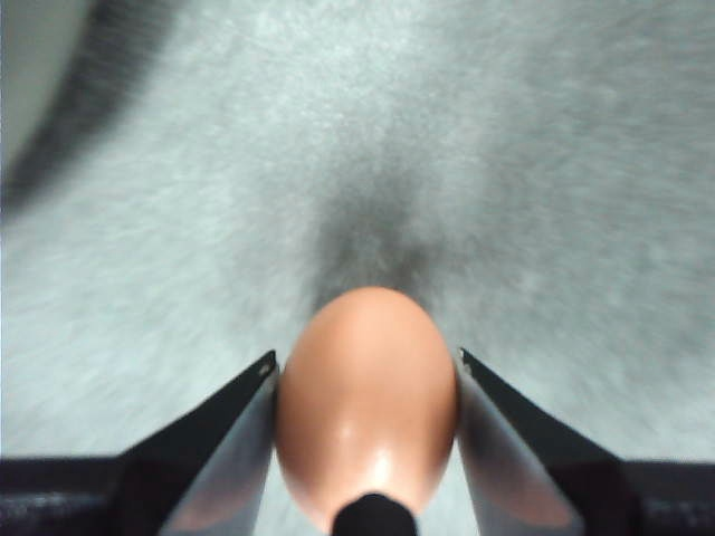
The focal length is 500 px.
**Could you estimate how far the egg located at 368,403 is from the camera?**
0.097 m

**The egg located at 368,403 and the spot at pixel 149,277: distance?**
0.090 m

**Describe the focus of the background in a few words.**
Blurry and out of focus

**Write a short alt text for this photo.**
A robotic gripper holds a brown egg above a blurry grey surface.

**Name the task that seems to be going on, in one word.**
Grasping

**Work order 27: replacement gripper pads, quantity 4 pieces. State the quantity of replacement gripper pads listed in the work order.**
The work order lists 4 pieces.

